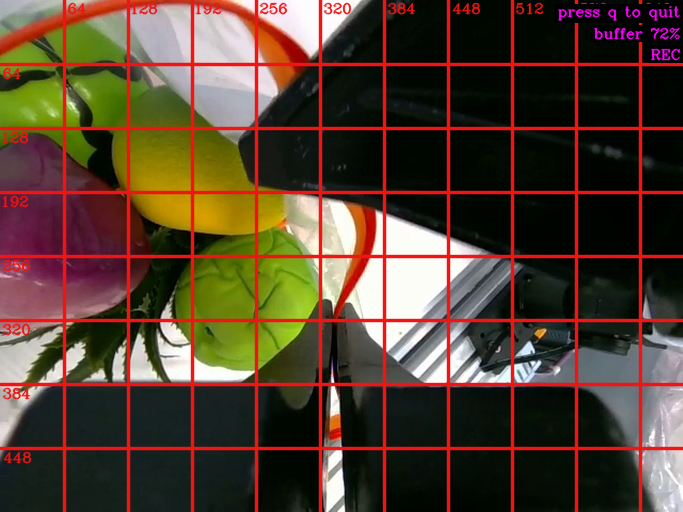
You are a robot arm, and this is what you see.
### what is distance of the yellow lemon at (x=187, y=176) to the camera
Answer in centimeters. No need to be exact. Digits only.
15

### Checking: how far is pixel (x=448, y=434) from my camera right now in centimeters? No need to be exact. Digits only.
3

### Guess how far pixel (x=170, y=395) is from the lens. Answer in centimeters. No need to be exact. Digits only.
3

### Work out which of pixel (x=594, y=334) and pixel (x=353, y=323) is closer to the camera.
pixel (x=353, y=323)

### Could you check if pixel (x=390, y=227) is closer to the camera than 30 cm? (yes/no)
No.

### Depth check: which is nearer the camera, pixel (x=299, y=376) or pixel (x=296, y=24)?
pixel (x=299, y=376)

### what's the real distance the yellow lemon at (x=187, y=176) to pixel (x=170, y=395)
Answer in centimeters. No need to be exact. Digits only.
13

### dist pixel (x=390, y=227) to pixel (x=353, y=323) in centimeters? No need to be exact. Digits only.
30

